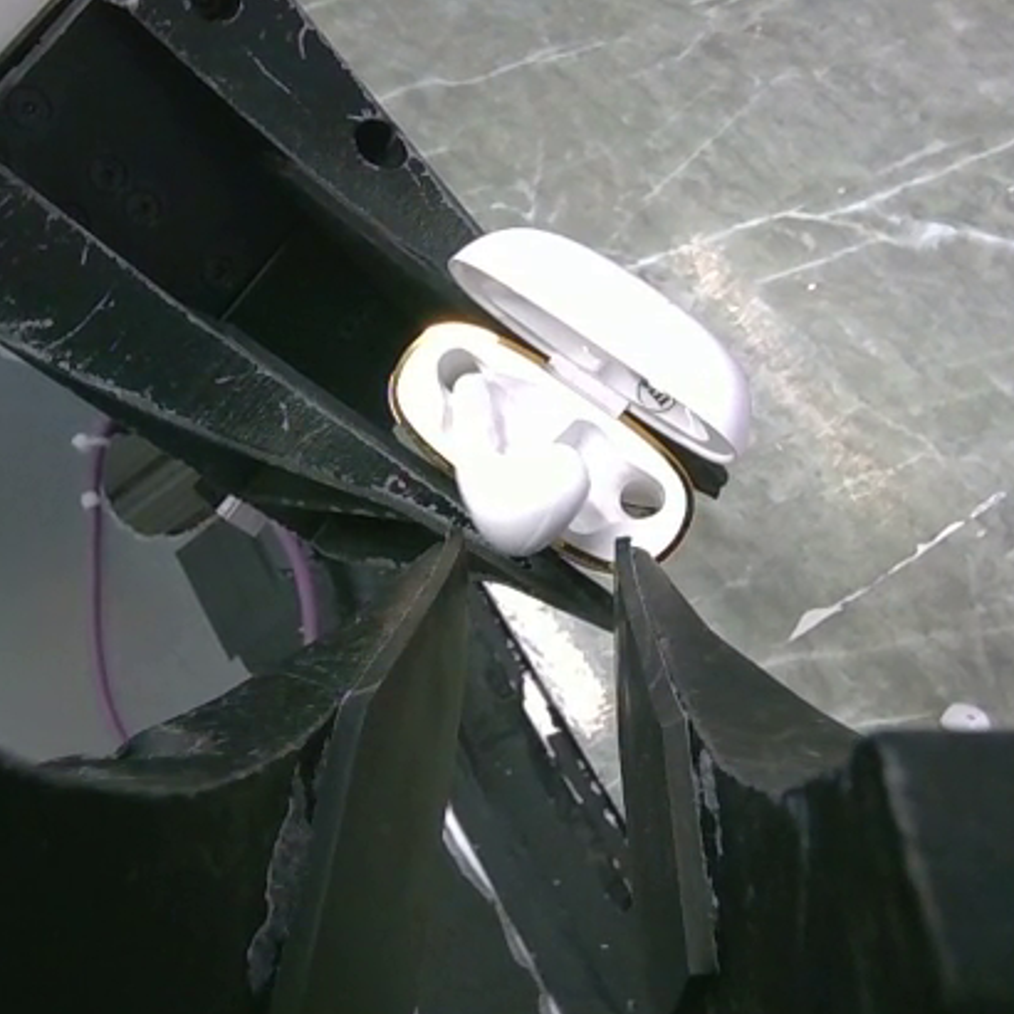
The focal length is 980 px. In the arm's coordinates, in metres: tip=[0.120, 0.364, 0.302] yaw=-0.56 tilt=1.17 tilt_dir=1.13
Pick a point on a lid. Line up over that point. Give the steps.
Lid: pixel (565, 298)
Where the gripper would land: (534, 568)
Gap right in the image ~ 0.009 m
Gap up in the image ~ 0.038 m
Image right, in the arm's axes = (cos(yaw), sin(yaw)) = (cos(-0.56), sin(-0.56)) = (0.847, -0.531)
Image up, in the arm's axes = (-sin(yaw), cos(yaw)) = (0.531, 0.847)
Move = gap right * image right + gap up * image up = 0.009 * (0.847, -0.531) + 0.038 * (0.531, 0.847) = (0.028, 0.027) m
Target = tip + move = (0.120, 0.364) + (0.028, 0.027) = (0.148, 0.391) m
Distance to move = sqrt(0.028**2 + 0.027**2) = 0.039 m
Lined up already (within 0.02 m)? 0.039 >= 0.02, so no
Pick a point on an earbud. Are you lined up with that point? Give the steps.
Earbud: pixel (520, 495)
Where the gripper would land: (534, 568)
Gap right in the image ~ 0.002 m
Gap up in the image ~ 0.008 m
Image right, in the arm's axes = (cos(yaw), sin(yaw)) = (cos(-0.56), sin(-0.56)) = (0.847, -0.531)
Image up, in the arm's axes = (-sin(yaw), cos(yaw)) = (0.531, 0.847)
Move = gap right * image right + gap up * image up = 0.002 * (0.847, -0.531) + 0.008 * (0.531, 0.847) = (0.006, 0.006) m
Target = tip + move = (0.120, 0.364) + (0.006, 0.006) = (0.126, 0.370) m
Distance to move = sqrt(0.006**2 + 0.006**2) = 0.008 m
Lined up (within 0.02 m)? 0.008 < 0.02, so yes
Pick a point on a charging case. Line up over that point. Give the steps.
Charging case: pixel (609, 367)
Where the gripper would land: (534, 568)
Gap right in the image ~ 0.013 m
Gap up in the image ~ 0.030 m
Image right, in the arm's axes = (cos(yaw), sin(yaw)) = (cos(-0.56), sin(-0.56)) = (0.847, -0.531)
Image up, in the arm's axes = (-sin(yaw), cos(yaw)) = (0.531, 0.847)
Move = gap right * image right + gap up * image up = 0.013 * (0.847, -0.531) + 0.030 * (0.531, 0.847) = (0.027, 0.019) m
Target = tip + move = (0.120, 0.364) + (0.027, 0.019) = (0.147, 0.383) m
Distance to move = sqrt(0.027**2 + 0.019**2) = 0.033 m
Lined up already (within 0.02 m)? 0.033 >= 0.02, so no
